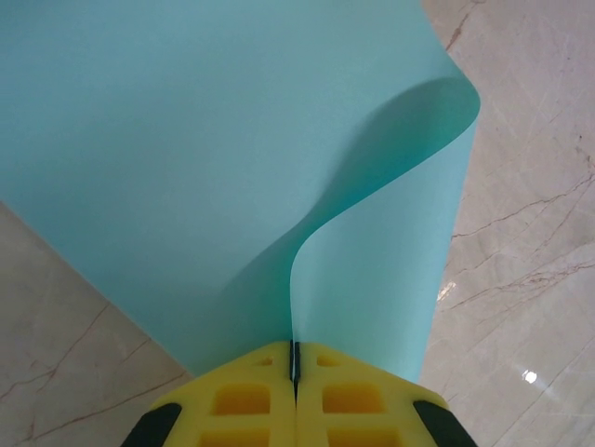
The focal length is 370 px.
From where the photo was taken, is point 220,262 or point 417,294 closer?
point 220,262

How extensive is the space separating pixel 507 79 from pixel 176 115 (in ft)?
0.318

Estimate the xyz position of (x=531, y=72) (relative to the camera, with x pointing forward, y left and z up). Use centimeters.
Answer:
(11.2, -7.4, 4.7)

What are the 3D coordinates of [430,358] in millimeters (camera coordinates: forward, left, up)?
(118, -45, -43)

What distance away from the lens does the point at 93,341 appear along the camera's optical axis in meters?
0.075

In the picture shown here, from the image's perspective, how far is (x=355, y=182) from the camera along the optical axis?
0.095 m

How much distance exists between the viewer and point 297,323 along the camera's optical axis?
0.312ft

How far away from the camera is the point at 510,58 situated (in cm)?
10.8

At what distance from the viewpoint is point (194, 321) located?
84mm

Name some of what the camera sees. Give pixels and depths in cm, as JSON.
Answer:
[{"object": "paper", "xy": [186, 168], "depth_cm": 7.7}]

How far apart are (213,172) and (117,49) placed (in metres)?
0.029

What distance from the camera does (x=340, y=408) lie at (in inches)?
2.83

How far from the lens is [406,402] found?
6.2cm

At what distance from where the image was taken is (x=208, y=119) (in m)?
0.078

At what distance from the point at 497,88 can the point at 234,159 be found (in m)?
0.083

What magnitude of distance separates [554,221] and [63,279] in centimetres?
15.3

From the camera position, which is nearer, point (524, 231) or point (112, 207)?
point (112, 207)

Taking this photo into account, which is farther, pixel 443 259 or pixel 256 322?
pixel 443 259
